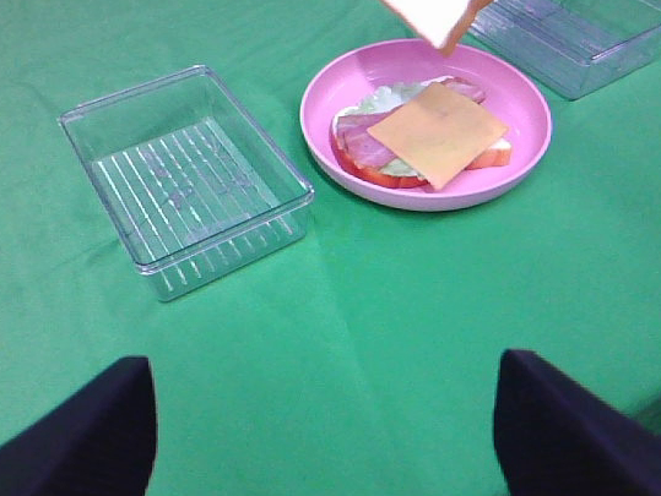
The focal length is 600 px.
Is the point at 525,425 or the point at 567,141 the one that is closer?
the point at 525,425

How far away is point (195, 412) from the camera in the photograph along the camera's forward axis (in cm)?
37.9

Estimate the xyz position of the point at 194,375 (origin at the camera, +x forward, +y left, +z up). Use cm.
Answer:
(39.5, 8.9, -8.3)

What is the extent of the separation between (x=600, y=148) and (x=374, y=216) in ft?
0.70

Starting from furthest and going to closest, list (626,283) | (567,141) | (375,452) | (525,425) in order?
1. (567,141)
2. (626,283)
3. (375,452)
4. (525,425)

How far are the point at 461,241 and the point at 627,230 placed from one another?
0.420ft

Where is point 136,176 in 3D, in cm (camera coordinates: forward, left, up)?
(51.1, 16.4, 6.0)

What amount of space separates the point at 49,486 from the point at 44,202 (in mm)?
467

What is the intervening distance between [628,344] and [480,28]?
367mm

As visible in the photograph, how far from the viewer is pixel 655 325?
41.8cm

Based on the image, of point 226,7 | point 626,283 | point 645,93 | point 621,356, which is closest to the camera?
point 621,356

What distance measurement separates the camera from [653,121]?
21.77 inches

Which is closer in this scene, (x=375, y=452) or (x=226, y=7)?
(x=375, y=452)

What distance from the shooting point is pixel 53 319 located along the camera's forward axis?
423mm

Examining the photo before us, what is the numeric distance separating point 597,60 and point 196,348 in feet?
1.39

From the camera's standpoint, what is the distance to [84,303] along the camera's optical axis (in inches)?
16.97

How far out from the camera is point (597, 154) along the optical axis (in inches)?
20.72

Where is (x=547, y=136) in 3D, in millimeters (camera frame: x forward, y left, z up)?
(496, -176, 91)

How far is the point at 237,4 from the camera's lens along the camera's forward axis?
2.277ft

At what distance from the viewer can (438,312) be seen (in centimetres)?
42.5

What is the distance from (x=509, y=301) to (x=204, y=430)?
8.81 inches

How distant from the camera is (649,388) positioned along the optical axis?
15.33 inches

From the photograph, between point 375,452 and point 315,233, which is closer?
point 375,452
